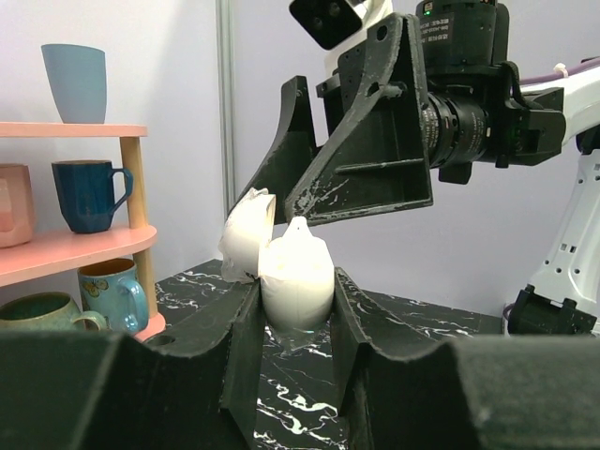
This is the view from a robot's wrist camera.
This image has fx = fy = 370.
Q: how far away is the surface at (302, 433) from the camera in this shot
Reply in plain English.
A: That's 43.7 centimetres.
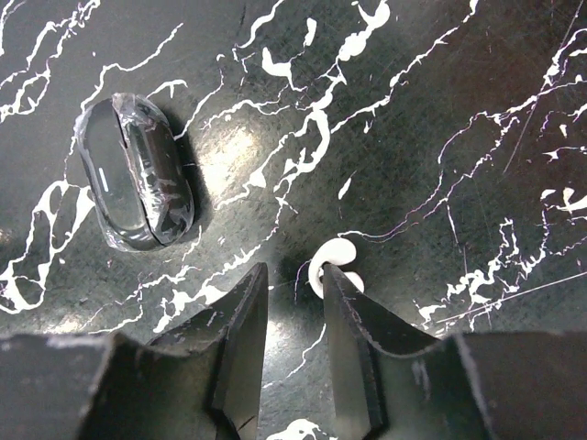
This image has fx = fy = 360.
Q: how far away is the surface at (190, 120) from the camera in this shot
Reply in plain English.
A: That's 16.4 centimetres.
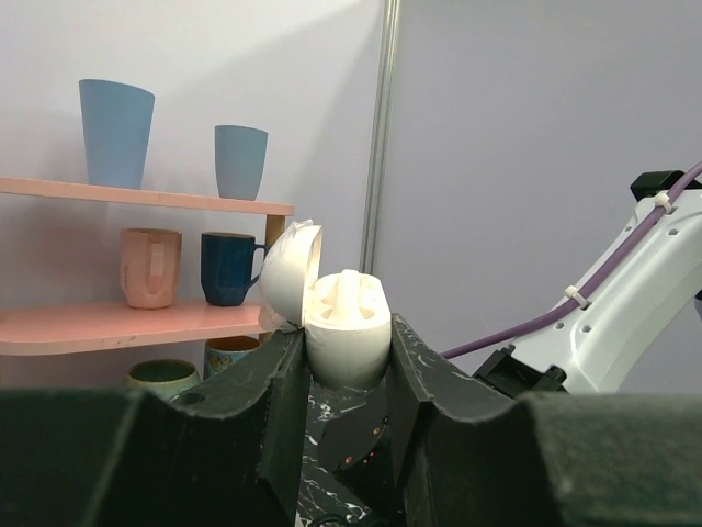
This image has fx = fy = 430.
Q: how far away is the surface at (321, 485) from the camera in this shot
Reply in plain English.
A: That's 54.5 centimetres.
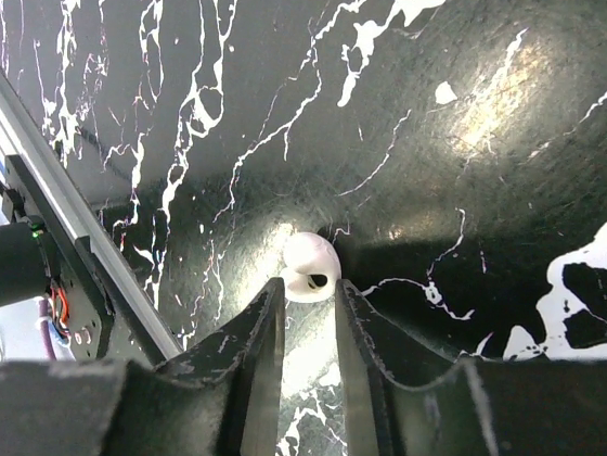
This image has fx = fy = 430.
Q: how far away is the surface at (371, 321) from the camera in this shot
Reply in plain English.
A: That's 10.0 centimetres.
